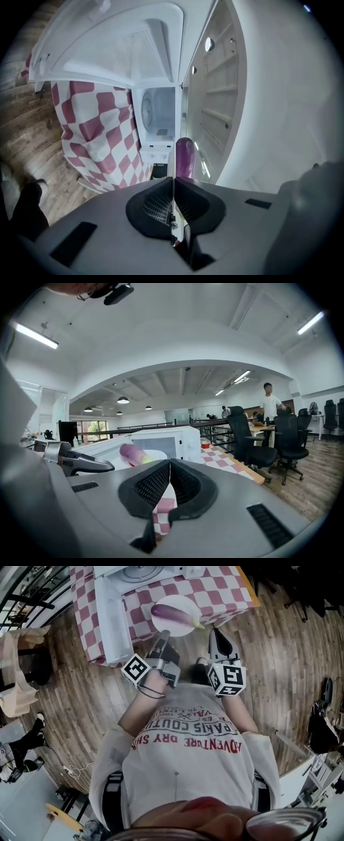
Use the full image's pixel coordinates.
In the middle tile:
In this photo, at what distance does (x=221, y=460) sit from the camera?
0.478 m

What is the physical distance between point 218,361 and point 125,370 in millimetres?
1915

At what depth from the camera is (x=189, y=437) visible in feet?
1.441

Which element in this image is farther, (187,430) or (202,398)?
(202,398)

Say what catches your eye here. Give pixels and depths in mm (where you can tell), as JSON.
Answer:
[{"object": "standing person", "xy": [271, 403]}, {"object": "white plate", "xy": [156, 457]}, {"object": "red cup", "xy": [205, 443], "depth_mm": 801}, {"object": "purple eggplant", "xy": [133, 453], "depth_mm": 182}, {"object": "white microwave", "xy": [172, 439]}]

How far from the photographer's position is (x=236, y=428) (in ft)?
3.262

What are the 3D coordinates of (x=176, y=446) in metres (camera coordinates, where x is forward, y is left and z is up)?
(0.476, -0.029, -0.164)

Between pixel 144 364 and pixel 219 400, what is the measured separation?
539.5cm

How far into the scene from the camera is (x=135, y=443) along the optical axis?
57.0cm

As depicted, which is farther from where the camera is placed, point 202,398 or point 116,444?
point 202,398

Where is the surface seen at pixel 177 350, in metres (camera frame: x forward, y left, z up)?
(1.313, -0.117, 1.348)

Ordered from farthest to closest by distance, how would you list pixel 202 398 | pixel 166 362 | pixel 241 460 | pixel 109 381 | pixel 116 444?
pixel 202 398, pixel 109 381, pixel 166 362, pixel 241 460, pixel 116 444

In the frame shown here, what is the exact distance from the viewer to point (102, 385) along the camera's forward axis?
1619mm

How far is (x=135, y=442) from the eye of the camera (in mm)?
570

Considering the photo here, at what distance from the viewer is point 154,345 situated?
4.404ft

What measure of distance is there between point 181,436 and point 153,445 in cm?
37.3

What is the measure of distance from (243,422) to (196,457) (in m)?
1.166

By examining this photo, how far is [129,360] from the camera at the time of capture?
1395 millimetres
